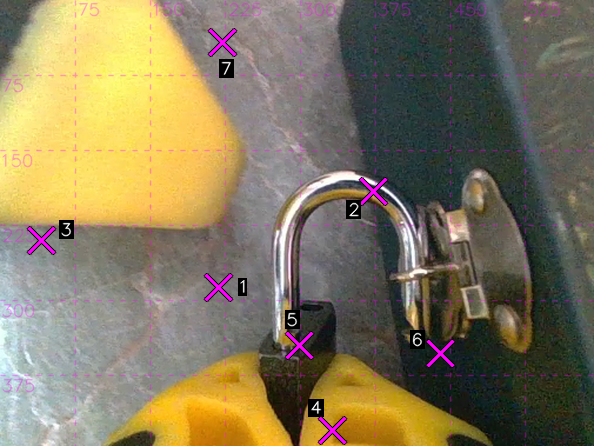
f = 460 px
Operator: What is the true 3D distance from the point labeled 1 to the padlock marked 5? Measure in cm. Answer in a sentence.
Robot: The distance from the point labeled 1 to the padlock marked 5 is 4.1 cm.
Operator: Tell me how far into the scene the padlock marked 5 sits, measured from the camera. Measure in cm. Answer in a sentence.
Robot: The z-distance from the camera to the padlock marked 5 is 8.2 cm.
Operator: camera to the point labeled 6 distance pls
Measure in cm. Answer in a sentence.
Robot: The depth of the point labeled 6 is 8.9 cm.
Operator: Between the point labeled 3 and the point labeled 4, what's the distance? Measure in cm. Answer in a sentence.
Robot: The 3D distance between the point labeled 3 and the point labeled 4 comes to 8.9 cm.
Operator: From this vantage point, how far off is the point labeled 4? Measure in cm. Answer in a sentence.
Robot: The range from the camera to the point labeled 4 is 6.7 cm.
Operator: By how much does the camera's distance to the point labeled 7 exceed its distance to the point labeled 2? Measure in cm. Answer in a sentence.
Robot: Compared with the point labeled 2, the point labeled 7 is farther from the lens by 4.9 cm.
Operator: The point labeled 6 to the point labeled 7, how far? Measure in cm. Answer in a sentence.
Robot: The real-world distance between the point labeled 6 and the point labeled 7 is approximately 10.0 cm.
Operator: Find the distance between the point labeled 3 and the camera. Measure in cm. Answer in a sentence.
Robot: Measured from the camera, the point labeled 3 is 11.6 cm away.
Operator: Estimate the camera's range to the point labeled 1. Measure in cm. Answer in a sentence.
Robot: Relative to the camera, the point labeled 1 sits at a depth of 11.7 cm.
